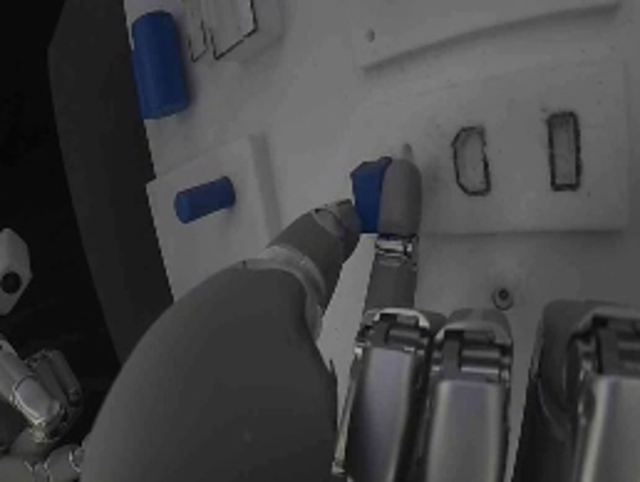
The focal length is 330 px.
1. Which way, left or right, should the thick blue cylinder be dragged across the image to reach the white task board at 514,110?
Right.
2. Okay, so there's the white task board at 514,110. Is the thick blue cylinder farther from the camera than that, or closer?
Farther.
